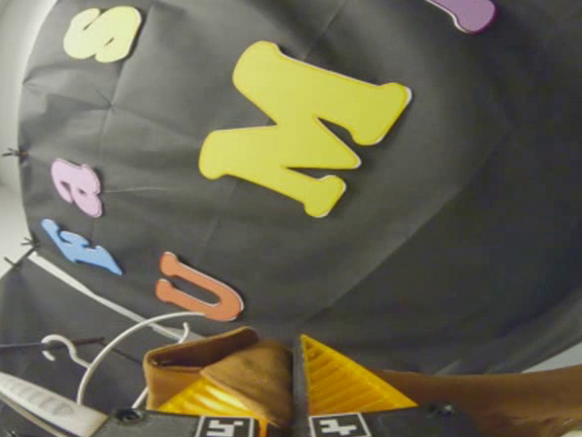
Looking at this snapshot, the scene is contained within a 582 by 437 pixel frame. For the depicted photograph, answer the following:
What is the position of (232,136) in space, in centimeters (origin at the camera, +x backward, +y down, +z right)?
(-67.7, -19.9, -12.0)

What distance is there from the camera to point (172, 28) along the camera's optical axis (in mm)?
523

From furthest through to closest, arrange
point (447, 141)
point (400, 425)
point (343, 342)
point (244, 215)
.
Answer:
1. point (343, 342)
2. point (244, 215)
3. point (447, 141)
4. point (400, 425)

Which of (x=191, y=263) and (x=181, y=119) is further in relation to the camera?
(x=191, y=263)

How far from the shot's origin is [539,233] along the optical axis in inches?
24.34

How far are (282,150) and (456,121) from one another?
34.7 cm

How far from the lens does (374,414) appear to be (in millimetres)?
74

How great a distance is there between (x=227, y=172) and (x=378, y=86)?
39.5 cm

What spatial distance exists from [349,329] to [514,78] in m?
0.965

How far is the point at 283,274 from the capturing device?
3.102 ft

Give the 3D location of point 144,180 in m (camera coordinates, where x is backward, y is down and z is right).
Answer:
(-0.837, -0.128, -0.392)

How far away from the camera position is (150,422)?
66mm

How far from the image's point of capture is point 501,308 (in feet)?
2.650

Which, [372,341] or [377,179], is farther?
[372,341]

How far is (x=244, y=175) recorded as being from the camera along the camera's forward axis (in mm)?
740

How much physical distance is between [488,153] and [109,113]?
85.2cm

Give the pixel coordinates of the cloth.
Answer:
(501, 406)

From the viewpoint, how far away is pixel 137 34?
544mm
